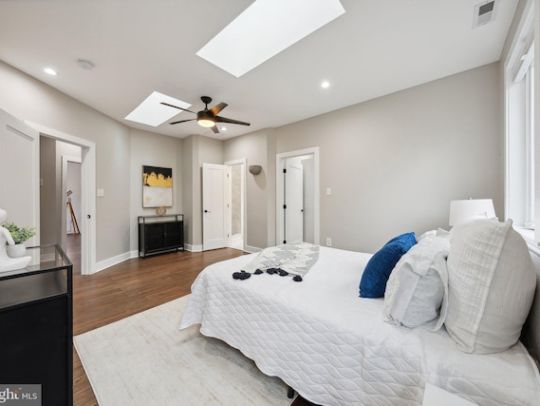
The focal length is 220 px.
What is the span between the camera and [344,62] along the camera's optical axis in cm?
238

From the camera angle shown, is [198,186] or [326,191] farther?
[198,186]

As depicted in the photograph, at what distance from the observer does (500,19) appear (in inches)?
69.8

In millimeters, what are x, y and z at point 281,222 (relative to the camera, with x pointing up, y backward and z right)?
(-412, -4595, 253)

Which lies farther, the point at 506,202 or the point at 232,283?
the point at 506,202

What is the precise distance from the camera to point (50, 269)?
1.22 meters

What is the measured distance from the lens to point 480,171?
2.42 meters

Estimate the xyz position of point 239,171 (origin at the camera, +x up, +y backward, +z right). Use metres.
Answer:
(0.97, -6.90, -0.91)

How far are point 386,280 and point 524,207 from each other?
176cm

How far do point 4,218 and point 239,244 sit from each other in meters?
4.79

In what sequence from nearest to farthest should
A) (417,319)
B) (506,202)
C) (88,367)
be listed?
(417,319), (88,367), (506,202)

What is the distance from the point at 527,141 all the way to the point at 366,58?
163 centimetres

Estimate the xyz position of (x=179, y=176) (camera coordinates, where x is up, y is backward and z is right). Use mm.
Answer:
(649, -5504, -2173)

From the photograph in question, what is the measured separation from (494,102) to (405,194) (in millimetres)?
1315

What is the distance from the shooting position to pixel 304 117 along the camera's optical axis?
401cm

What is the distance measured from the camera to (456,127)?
257 centimetres

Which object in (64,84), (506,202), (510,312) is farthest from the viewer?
(64,84)

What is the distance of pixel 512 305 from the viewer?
800 millimetres

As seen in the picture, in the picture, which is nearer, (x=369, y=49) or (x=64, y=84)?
(x=369, y=49)

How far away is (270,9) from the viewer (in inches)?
77.3

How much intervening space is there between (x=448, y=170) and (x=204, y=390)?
328 centimetres

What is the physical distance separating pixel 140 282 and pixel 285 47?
3.51 m

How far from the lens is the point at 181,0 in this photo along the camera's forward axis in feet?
5.53
